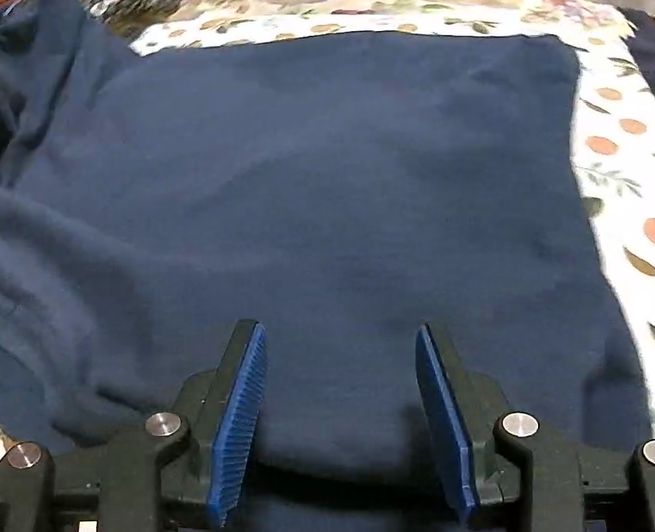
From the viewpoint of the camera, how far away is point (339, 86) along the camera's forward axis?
267 millimetres

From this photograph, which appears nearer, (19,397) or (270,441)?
(270,441)

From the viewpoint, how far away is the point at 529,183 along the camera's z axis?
184 millimetres

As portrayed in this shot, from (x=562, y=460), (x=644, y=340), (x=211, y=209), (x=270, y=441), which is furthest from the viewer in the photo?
(x=211, y=209)

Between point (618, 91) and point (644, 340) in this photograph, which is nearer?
point (644, 340)

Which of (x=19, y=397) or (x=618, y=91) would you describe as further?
(x=618, y=91)

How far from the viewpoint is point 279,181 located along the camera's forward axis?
0.214 metres

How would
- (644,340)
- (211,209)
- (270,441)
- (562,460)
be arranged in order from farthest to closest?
(211,209) > (644,340) > (270,441) > (562,460)

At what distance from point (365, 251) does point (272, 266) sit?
35 mm

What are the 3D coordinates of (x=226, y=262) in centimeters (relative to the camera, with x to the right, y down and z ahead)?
(-3.9, -0.1, 18.4)

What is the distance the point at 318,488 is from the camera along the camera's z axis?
136 mm

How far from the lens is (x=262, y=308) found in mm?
167

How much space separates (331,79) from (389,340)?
0.184 metres

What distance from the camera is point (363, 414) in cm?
13.5

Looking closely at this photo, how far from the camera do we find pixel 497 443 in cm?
7.6

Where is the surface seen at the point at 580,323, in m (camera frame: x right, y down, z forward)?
(0.081, 0.020, 0.140)

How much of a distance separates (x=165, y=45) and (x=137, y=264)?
278mm

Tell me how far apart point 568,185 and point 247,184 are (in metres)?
0.141

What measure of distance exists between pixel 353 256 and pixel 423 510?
0.093 m

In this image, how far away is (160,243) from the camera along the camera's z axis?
0.199 m

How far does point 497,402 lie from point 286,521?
0.081 m

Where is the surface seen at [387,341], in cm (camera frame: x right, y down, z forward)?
(1.9, 2.4, 15.2)

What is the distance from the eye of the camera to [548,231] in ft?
0.550
